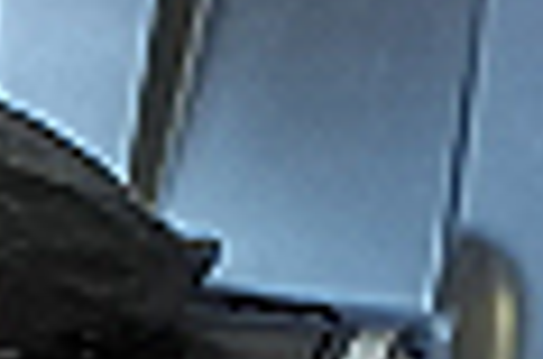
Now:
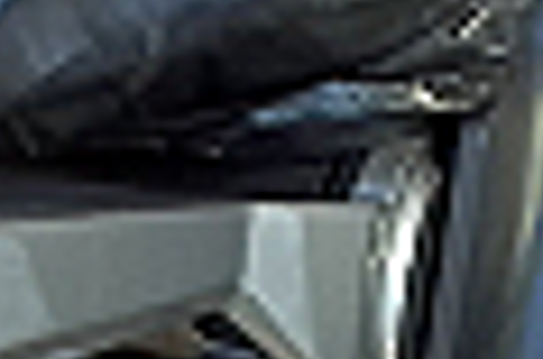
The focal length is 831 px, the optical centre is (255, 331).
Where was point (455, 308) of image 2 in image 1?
out of view
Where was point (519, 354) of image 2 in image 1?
out of view
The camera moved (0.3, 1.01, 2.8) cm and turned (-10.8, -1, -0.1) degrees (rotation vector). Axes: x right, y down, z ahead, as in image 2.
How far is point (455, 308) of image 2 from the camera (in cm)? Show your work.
Match in image 1: out of view, so can't triangulate
Depth by eye ≈ 35.0 cm
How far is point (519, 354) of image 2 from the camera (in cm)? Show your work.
Match in image 1: out of view, so can't triangulate
Depth by eye ≈ 36.2 cm
